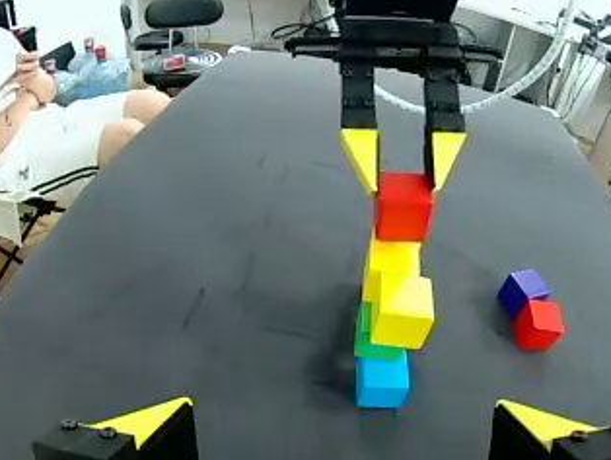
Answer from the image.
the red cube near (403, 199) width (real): 3 cm
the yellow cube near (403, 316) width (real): 3 cm
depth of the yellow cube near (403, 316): 22 cm
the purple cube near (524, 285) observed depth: 33 cm
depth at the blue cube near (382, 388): 25 cm
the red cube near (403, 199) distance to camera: 23 cm
